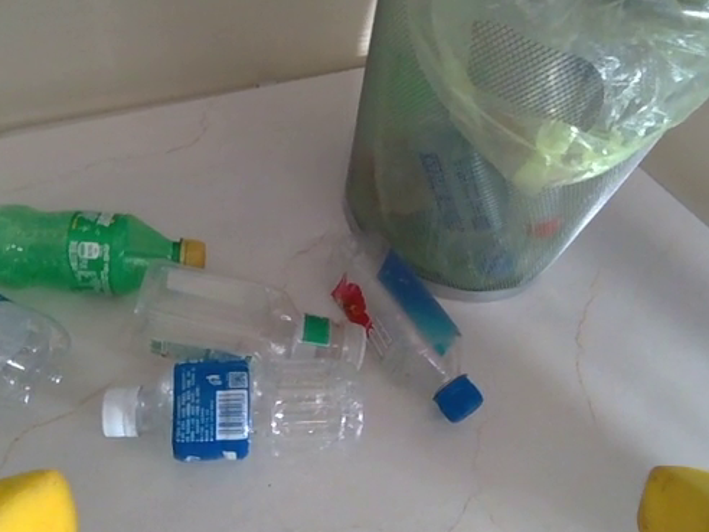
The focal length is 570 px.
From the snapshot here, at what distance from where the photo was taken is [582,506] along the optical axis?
0.41m

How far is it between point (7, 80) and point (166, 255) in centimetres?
26.2

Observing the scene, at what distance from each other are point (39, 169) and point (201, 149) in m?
0.14

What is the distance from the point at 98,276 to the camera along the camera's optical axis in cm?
39.9

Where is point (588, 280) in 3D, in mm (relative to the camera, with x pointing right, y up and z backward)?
(229, -14, -555)

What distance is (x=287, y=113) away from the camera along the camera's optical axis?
24.58 inches

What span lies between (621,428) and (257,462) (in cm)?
29.2

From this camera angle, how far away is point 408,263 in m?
0.48

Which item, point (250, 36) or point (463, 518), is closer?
point (463, 518)

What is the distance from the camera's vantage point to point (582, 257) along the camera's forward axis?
0.57 metres

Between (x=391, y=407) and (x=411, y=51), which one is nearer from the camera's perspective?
(x=411, y=51)

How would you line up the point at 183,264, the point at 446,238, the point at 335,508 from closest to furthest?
the point at 335,508 → the point at 183,264 → the point at 446,238

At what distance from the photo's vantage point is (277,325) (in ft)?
1.31

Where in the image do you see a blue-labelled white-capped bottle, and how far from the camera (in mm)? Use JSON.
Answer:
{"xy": [231, 407], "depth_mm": 337}

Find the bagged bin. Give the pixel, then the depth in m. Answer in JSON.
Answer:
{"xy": [503, 188], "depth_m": 0.390}

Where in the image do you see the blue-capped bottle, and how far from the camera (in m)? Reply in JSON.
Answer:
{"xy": [415, 335], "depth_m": 0.436}

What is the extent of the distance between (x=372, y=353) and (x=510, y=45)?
0.25m

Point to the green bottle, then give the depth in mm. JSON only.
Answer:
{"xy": [58, 242], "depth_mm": 391}

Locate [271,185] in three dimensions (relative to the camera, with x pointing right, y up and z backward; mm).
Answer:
(-80, 77, -549)

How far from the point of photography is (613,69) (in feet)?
1.00

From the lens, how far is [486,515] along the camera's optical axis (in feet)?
1.27
